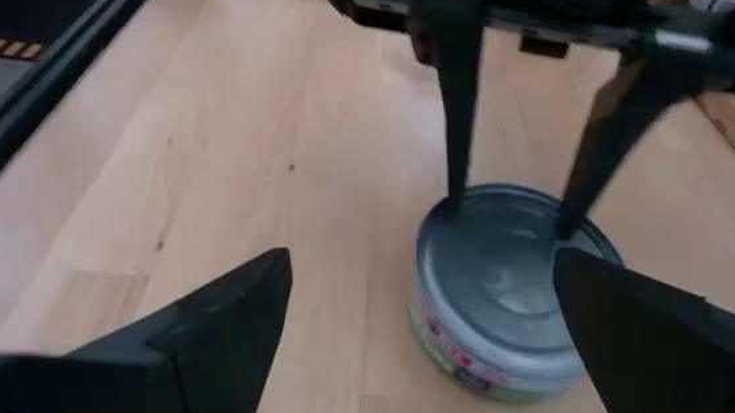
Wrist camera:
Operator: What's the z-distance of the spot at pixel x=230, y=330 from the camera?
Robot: ~75 mm
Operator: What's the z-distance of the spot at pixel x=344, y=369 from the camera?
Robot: ~173 mm
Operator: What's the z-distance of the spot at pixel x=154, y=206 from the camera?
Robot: ~216 mm
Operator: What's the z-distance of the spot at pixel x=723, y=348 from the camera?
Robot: ~59 mm
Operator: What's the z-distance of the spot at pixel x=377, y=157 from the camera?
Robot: ~251 mm
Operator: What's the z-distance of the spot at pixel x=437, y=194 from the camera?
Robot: ~236 mm
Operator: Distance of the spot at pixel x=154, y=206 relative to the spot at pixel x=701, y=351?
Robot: ~219 mm
